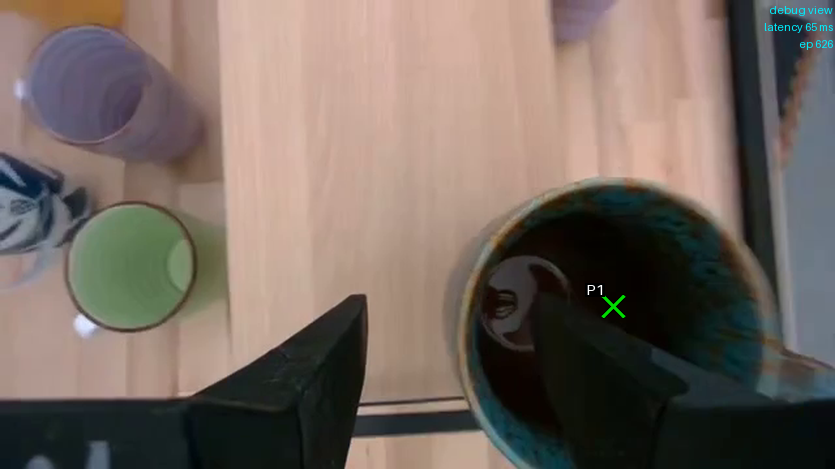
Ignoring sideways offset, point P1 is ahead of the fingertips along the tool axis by 3 inches.
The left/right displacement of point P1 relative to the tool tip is 3 inches right.
